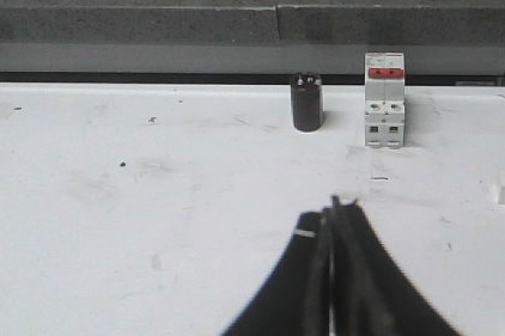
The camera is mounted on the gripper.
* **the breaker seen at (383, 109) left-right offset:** right 4.8 cm
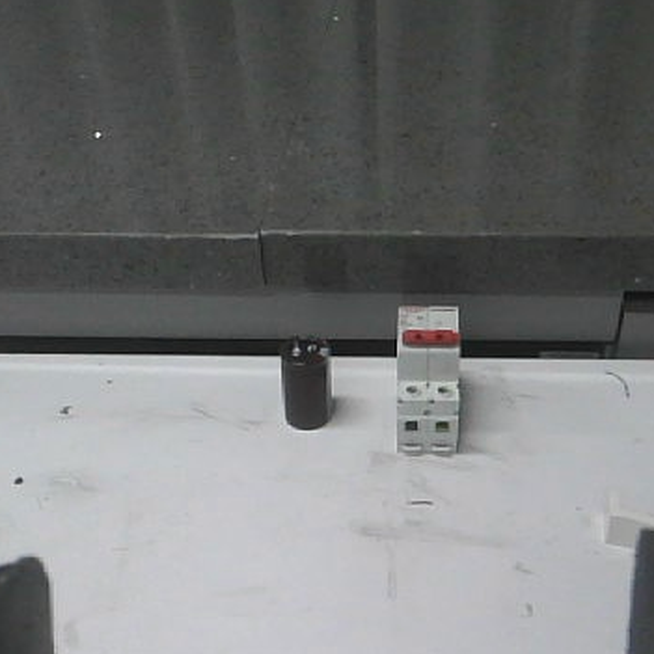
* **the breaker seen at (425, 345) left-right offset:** right 4.7 cm
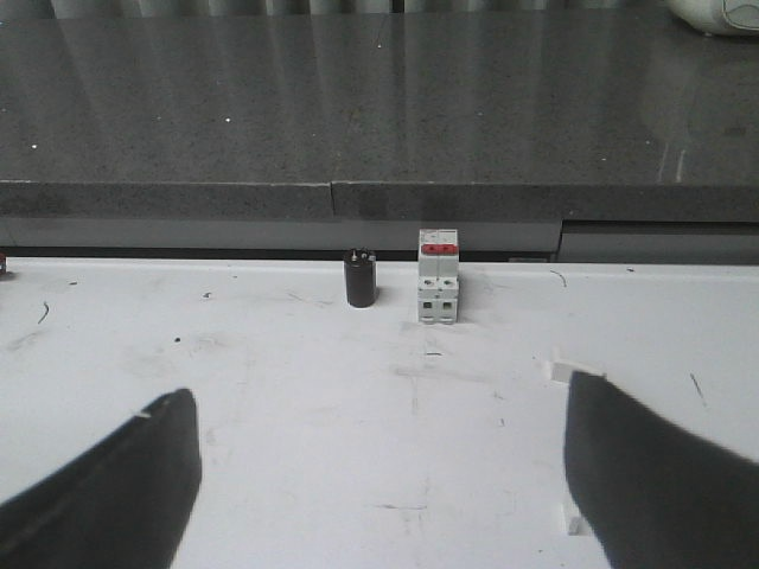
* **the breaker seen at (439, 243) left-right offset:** right 5.2 cm
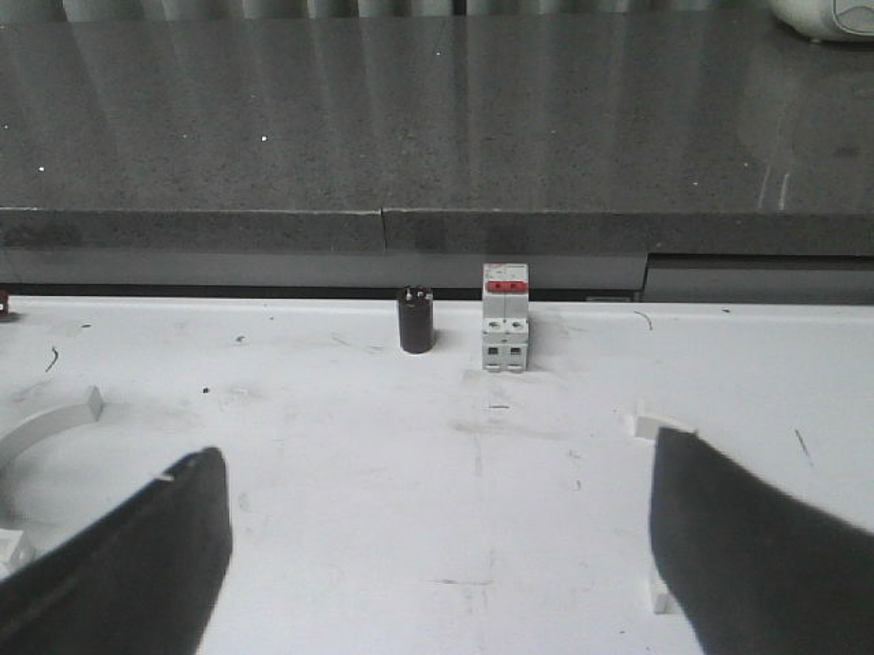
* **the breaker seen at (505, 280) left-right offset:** right 5.2 cm
